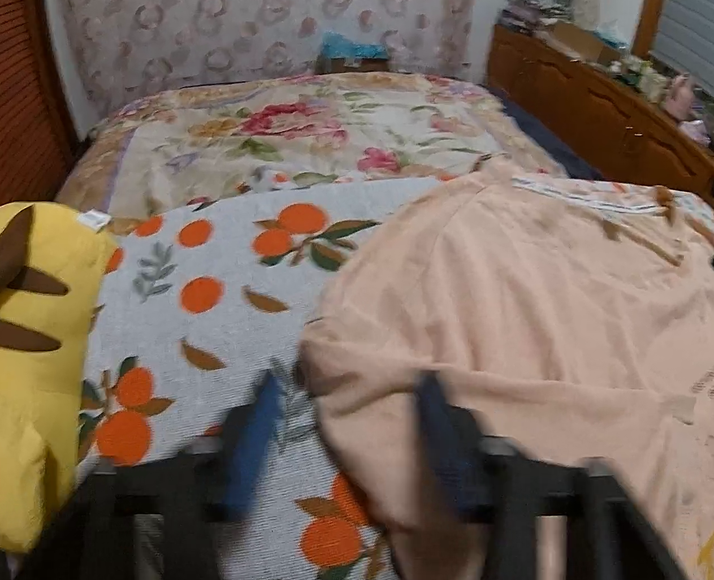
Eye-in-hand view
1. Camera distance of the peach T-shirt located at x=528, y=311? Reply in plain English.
0.145 meters from the camera.
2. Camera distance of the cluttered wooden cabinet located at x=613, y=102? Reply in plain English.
1.013 meters from the camera.
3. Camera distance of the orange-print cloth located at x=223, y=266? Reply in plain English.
0.156 meters from the camera.
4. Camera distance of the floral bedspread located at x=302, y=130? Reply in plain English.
0.776 meters from the camera.
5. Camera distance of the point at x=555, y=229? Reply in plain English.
0.187 meters from the camera.
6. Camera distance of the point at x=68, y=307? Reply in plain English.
0.259 meters from the camera.
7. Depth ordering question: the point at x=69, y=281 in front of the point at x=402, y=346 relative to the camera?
No.
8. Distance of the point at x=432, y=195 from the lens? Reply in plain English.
Close to 0.188 meters.
